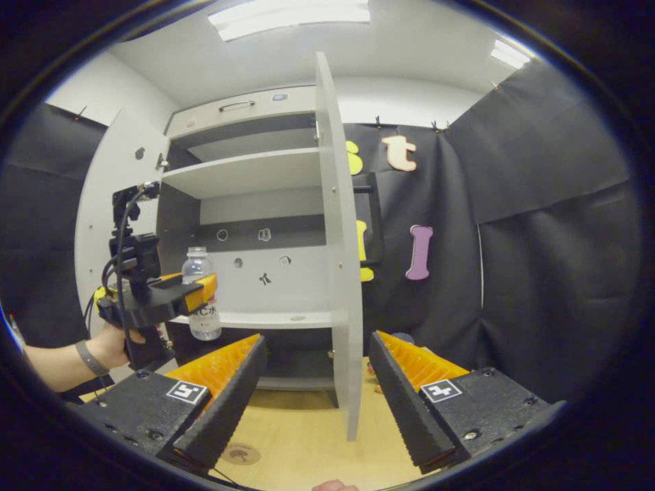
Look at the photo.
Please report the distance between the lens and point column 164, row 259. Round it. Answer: 0.51 m.
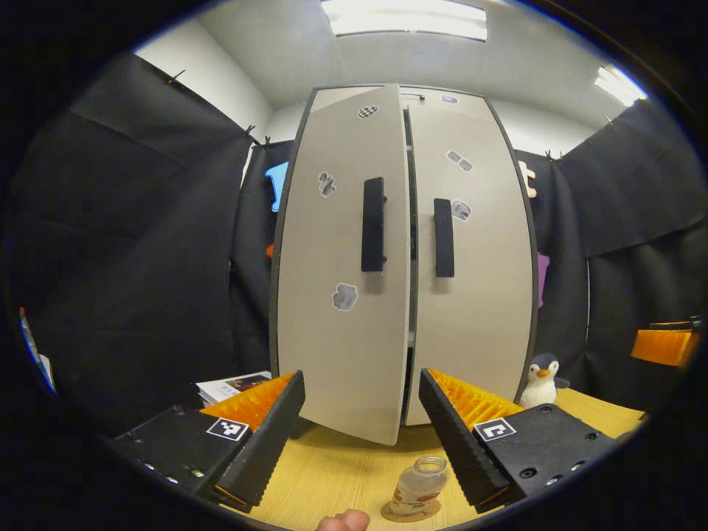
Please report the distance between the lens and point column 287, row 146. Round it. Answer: 0.87 m.
